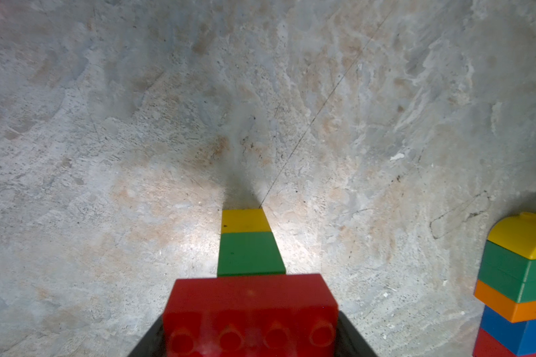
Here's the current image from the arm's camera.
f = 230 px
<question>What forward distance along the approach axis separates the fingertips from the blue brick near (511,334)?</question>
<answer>67 mm</answer>
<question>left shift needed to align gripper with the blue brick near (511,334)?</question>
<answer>no</answer>
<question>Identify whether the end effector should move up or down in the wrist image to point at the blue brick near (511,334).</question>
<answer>down</answer>
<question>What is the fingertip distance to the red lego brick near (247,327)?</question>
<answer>15 mm</answer>
